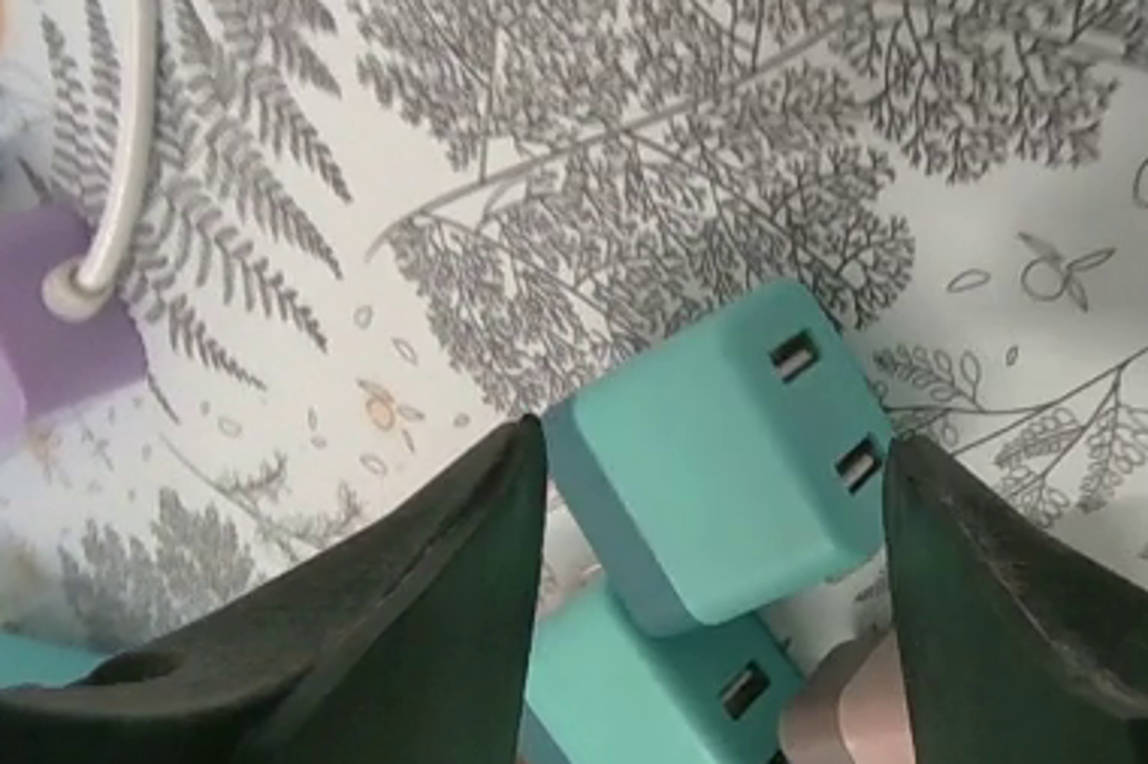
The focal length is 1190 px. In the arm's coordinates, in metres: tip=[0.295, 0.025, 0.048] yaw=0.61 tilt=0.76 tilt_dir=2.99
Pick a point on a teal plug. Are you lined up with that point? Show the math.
Teal plug: pixel (717, 466)
Spot straight below the gripper: (782, 409)
Gap right in the image ≈ -0.008 m
Gap up in the image ≈ -0.009 m
Image right, in the arm's axes = (cos(yaw), sin(yaw)) = (cos(0.61), sin(0.61)) = (0.820, 0.573)
Image up, in the arm's axes = (-sin(yaw), cos(yaw)) = (-0.573, 0.820)
Move = gap right × image right + gap up × image up = -0.008 × (0.820, 0.573) + (-0.009) × (-0.573, 0.820) = (-0.001, -0.012) m
New position = tip + move = (0.295, 0.025) + (-0.001, -0.012) = (0.294, 0.013) m
Length of the move = √((-0.001)² + (-0.012)²) = 0.012 m
Lined up (within 0.02 m)? 0.012 < 0.02, so yes
